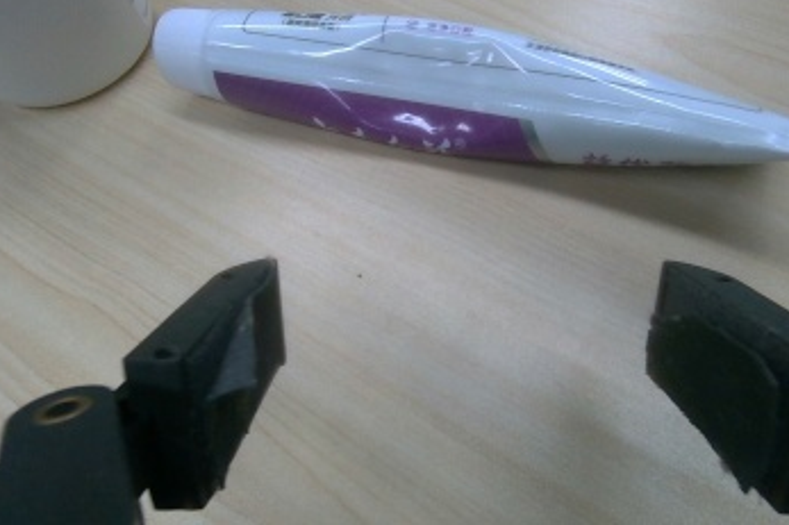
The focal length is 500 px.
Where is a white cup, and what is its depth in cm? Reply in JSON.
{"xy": [44, 39], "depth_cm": 15.8}
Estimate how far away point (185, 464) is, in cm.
6.4
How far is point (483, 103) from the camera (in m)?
0.139
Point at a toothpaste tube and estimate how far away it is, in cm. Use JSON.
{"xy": [408, 82], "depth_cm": 14.4}
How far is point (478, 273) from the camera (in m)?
0.141
